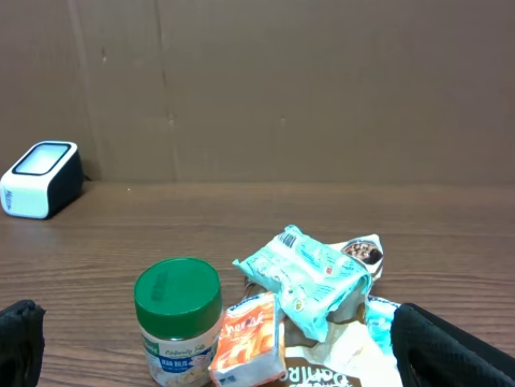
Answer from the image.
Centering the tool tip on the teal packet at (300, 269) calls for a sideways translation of 2.5in right.
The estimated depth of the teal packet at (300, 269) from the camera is 11.9in.
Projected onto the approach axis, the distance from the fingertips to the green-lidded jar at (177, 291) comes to 5.0in.
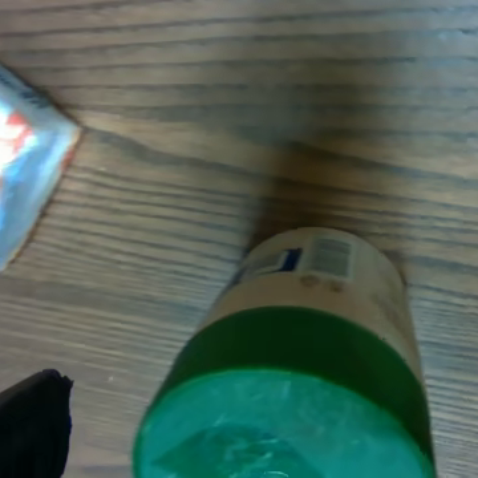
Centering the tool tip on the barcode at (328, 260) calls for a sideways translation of 0.4in right.
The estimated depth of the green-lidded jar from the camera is 3.1in.
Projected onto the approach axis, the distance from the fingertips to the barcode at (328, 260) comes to 1.6in.
